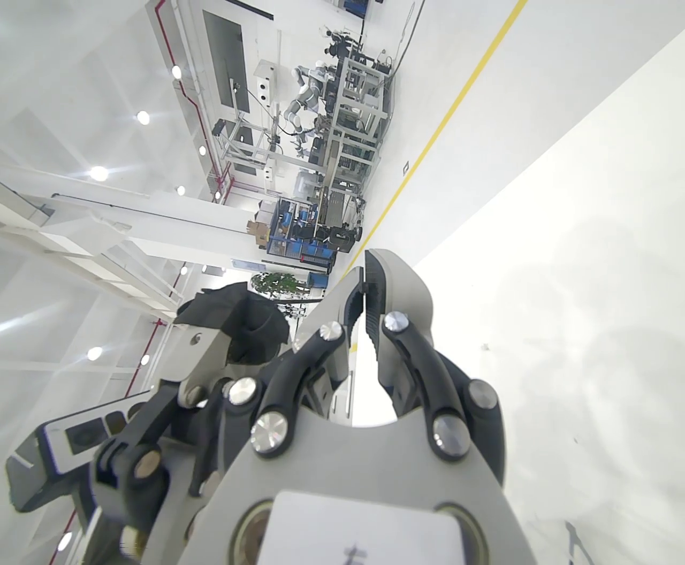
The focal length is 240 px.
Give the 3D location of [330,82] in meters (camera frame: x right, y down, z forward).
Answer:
(-0.486, -2.744, 3.578)

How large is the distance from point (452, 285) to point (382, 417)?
13.28 inches

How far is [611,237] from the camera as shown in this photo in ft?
0.616

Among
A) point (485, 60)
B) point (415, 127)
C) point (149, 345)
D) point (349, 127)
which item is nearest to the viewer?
point (485, 60)

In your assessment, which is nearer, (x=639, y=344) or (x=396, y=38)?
(x=639, y=344)

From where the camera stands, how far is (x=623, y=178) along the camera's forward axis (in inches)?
7.41

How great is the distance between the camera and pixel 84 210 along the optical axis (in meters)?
4.815

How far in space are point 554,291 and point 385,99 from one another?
4.460 meters

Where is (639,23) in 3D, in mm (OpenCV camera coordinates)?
(906, -793, 766)

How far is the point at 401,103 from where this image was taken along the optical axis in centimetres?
318.9

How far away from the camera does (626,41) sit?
0.793 meters

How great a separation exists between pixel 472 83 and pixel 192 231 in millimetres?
6192

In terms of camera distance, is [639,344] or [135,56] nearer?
[639,344]

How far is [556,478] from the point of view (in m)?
0.189

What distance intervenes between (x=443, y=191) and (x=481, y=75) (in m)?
0.748

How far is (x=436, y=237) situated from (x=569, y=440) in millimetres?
1611

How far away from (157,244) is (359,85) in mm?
5448

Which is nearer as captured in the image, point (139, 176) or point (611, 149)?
point (611, 149)

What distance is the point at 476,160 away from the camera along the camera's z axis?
4.781 ft

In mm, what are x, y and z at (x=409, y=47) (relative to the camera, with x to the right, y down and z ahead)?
(636, -2988, 3281)

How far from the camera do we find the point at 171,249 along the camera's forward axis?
558.7 centimetres

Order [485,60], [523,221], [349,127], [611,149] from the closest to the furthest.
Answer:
1. [611,149]
2. [523,221]
3. [485,60]
4. [349,127]

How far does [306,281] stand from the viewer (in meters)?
6.419
